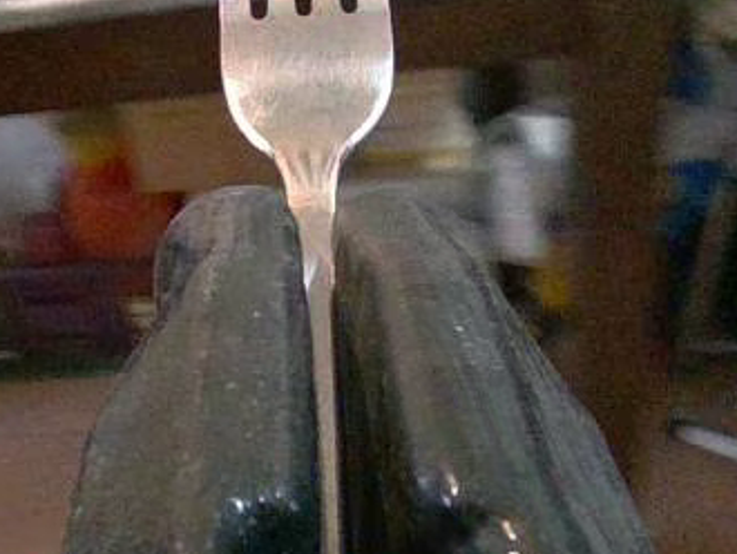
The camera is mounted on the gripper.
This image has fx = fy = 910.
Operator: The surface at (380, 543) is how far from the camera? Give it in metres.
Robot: 0.066 metres
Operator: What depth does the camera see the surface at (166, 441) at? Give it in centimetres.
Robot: 6.1 centimetres
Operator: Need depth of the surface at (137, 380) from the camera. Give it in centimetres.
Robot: 6.7 centimetres
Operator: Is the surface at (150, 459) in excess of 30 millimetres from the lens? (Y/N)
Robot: Y
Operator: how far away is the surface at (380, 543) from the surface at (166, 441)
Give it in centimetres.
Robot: 1.7 centimetres
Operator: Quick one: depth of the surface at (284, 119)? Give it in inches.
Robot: 4.5 inches
